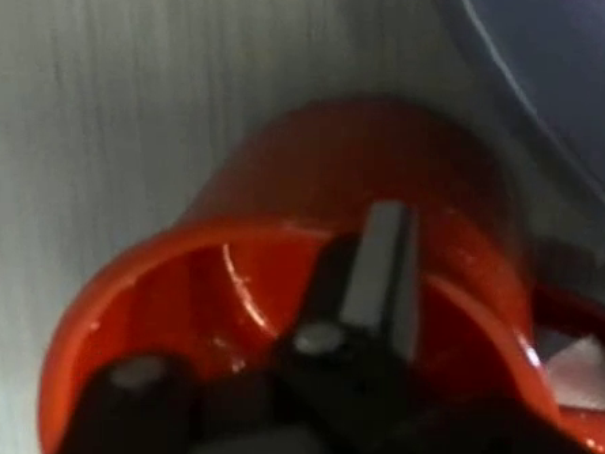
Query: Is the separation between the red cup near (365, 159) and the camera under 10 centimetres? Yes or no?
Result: No.
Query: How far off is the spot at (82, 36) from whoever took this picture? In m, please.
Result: The camera is 0.247 metres from the spot at (82, 36).
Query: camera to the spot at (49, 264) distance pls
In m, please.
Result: Its depth is about 0.276 metres.
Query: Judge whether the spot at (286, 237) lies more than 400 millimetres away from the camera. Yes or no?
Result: No.
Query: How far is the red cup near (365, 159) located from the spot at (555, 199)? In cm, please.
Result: They're about 6.5 centimetres apart.
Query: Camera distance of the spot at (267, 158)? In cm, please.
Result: About 20.2 centimetres from the camera.
